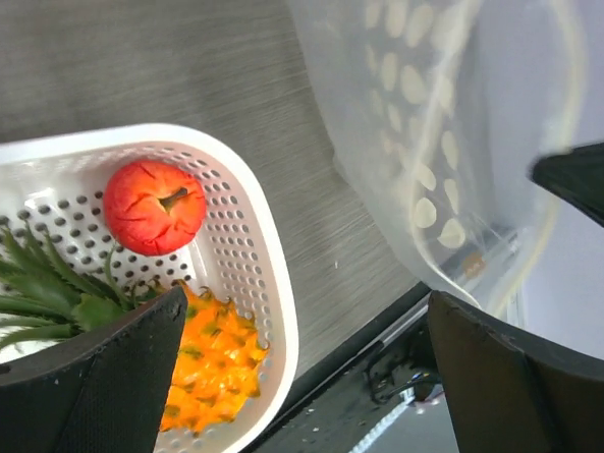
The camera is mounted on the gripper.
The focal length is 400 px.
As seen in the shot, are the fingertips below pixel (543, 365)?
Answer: No.
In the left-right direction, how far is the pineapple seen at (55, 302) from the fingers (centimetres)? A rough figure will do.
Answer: Something like 15 centimetres to the left.
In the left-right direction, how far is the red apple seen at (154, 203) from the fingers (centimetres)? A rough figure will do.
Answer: Something like 10 centimetres to the left.
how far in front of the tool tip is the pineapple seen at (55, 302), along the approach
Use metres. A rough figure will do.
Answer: 0.04 metres.
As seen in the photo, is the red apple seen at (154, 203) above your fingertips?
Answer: Yes.
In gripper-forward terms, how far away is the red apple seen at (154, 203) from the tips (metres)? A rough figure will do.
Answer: About 0.10 metres along the axis.
